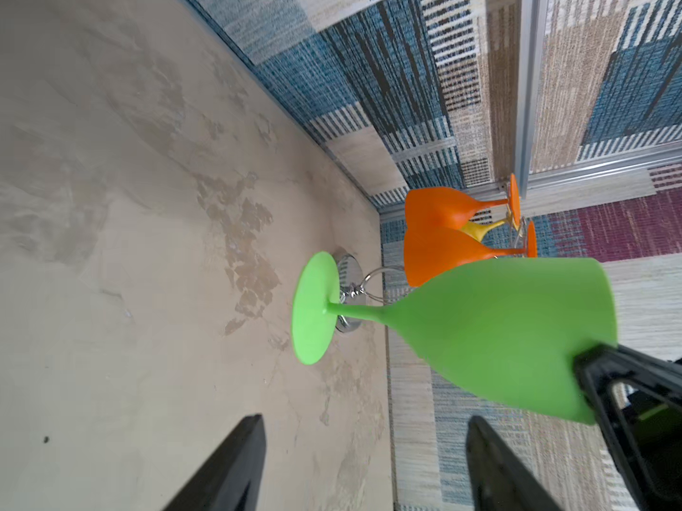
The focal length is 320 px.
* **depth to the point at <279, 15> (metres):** 0.434
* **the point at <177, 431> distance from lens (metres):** 0.309
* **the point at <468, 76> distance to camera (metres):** 0.523
